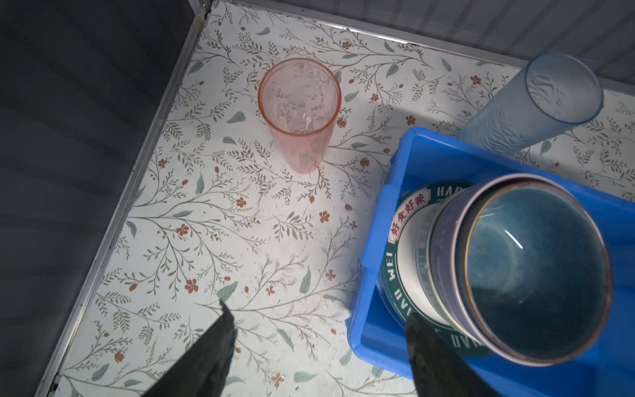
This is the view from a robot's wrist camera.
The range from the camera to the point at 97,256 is 0.339 meters.
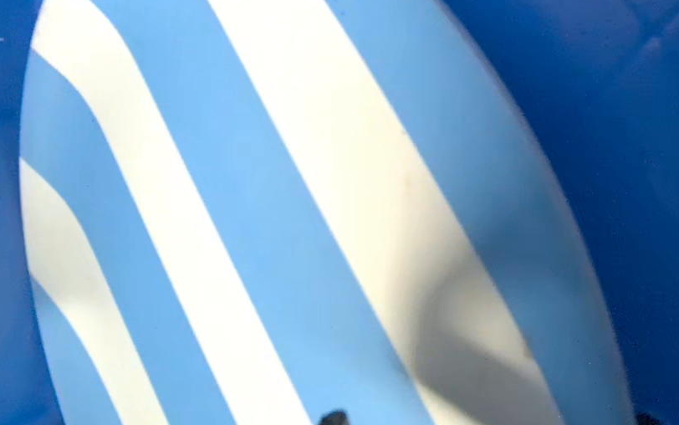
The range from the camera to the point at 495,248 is 0.084 meters.
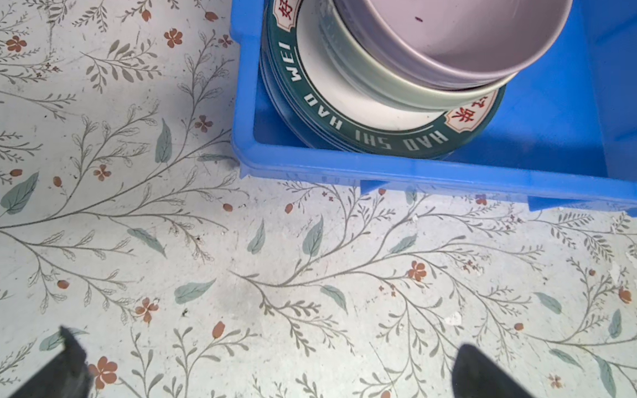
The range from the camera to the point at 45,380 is 0.077 meters.
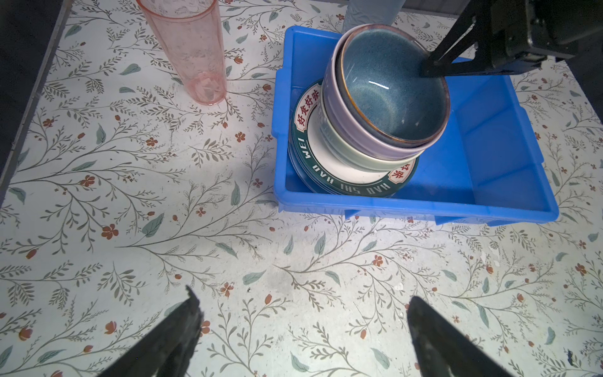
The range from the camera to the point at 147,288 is 0.259 meters.
